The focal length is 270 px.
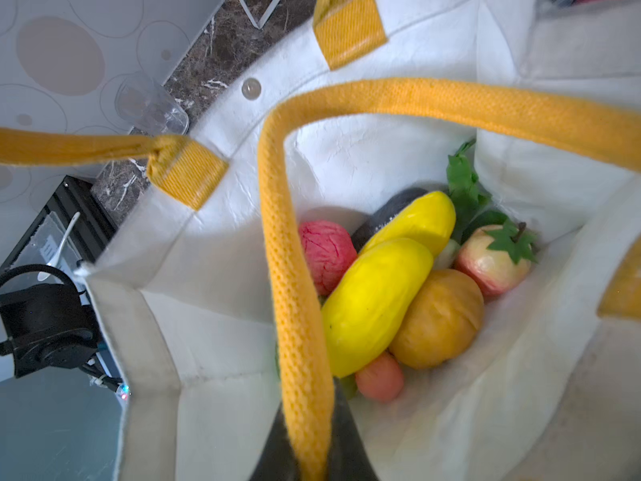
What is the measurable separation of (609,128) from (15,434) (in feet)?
2.623

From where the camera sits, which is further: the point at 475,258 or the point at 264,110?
the point at 475,258

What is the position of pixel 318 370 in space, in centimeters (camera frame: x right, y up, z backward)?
(-0.1, -3.2, -7.1)

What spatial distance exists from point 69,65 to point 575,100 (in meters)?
0.624

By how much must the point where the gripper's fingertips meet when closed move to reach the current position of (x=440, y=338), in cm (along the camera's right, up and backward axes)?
(7.6, -0.5, -7.1)

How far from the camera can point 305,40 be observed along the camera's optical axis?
15.2 cm

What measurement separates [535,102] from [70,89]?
626 mm

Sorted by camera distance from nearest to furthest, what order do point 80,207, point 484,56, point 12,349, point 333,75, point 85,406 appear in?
point 484,56 → point 333,75 → point 12,349 → point 85,406 → point 80,207

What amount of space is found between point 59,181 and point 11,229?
122 millimetres

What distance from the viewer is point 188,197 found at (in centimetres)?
16.6

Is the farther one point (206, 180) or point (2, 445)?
point (2, 445)

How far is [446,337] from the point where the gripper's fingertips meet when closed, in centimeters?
10.6

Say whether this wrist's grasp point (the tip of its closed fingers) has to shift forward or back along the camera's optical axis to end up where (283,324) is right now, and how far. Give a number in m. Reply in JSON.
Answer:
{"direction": "back", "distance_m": 0.019}

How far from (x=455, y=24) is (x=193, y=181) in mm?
163

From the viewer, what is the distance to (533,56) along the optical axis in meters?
0.109

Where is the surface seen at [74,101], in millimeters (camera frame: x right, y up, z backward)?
(-423, 223, -447)

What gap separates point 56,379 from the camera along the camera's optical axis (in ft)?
1.454

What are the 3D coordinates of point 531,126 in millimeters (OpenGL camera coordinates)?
(79, 40, -102)

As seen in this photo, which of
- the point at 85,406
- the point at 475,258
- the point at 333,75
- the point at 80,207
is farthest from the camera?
the point at 80,207

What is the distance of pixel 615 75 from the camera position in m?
0.096

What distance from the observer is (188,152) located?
162 millimetres

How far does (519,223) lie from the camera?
19.3 cm

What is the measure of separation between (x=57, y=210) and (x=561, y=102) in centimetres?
71.1

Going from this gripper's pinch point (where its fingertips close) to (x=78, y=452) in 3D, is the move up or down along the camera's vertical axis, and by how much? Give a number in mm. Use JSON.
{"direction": "down", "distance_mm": 258}

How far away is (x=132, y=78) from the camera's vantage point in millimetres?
480

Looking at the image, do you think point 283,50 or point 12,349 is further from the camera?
point 12,349

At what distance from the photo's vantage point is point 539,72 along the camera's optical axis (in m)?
0.110
